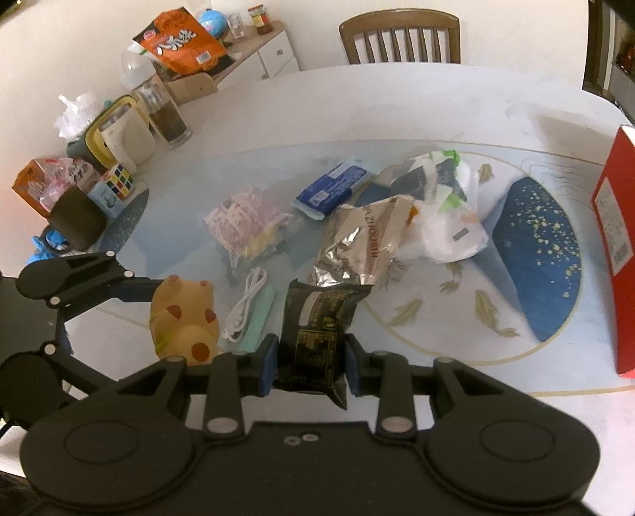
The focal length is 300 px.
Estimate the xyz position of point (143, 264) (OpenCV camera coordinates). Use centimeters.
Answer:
(-23.1, -0.9, 36.0)

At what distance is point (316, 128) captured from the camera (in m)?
0.407

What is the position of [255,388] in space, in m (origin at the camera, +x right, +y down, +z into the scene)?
(-0.019, 0.039, 0.093)

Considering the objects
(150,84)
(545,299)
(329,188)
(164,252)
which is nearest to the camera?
(545,299)

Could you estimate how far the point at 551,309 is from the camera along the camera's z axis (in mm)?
189

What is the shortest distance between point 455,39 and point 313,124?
881mm

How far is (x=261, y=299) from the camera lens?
0.905 ft

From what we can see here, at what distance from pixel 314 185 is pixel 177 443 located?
11.84 inches

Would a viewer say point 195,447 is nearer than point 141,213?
Yes

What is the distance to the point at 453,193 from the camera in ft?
0.695

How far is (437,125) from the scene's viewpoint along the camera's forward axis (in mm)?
343

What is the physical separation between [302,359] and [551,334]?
206 millimetres

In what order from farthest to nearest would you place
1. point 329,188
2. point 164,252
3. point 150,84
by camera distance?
point 150,84
point 164,252
point 329,188

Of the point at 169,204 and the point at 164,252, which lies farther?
the point at 169,204

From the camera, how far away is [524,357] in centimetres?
17.9

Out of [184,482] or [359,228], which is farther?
[359,228]

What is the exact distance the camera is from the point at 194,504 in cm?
3.4

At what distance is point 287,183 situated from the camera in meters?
0.355

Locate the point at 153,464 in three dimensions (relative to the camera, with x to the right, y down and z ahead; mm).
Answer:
(-29, 35, 40)

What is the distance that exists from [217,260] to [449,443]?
1.005 ft

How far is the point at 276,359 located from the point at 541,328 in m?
0.212

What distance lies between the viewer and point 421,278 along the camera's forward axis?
0.241 m

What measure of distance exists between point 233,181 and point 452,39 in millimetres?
1028
